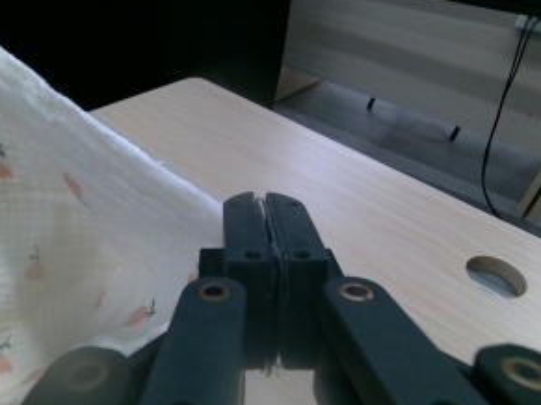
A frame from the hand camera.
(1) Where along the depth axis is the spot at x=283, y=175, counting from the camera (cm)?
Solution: 49.6 cm
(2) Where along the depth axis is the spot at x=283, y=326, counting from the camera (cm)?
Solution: 8.1 cm
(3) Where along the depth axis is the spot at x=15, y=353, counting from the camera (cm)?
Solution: 28.1 cm
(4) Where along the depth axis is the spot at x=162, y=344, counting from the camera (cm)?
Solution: 5.5 cm
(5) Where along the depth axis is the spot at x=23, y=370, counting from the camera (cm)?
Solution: 27.7 cm
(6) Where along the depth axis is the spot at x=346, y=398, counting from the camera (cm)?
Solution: 6.6 cm
